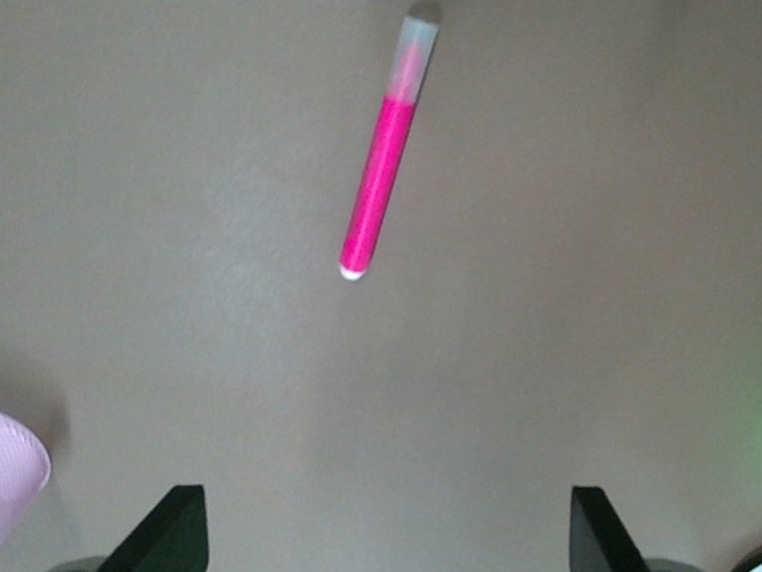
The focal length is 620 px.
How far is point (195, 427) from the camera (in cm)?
39.7
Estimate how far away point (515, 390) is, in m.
0.38
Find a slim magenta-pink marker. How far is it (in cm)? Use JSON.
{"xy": [419, 32], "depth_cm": 28.0}
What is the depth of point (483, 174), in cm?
31.5
